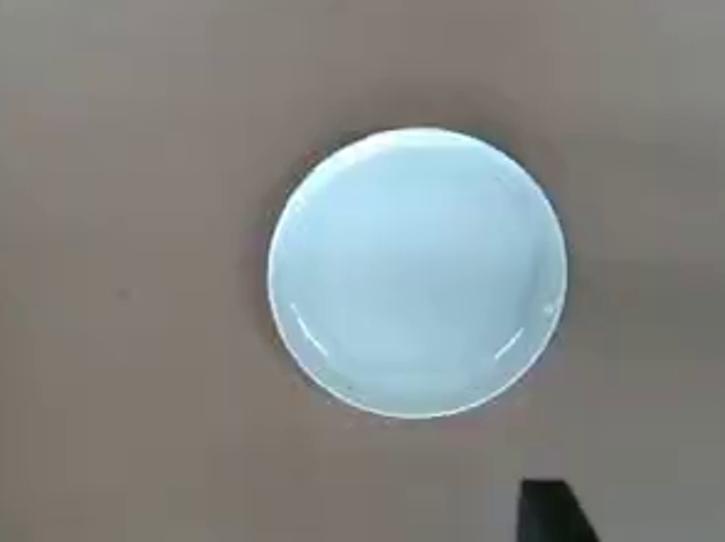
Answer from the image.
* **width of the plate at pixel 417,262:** 18.5 centimetres
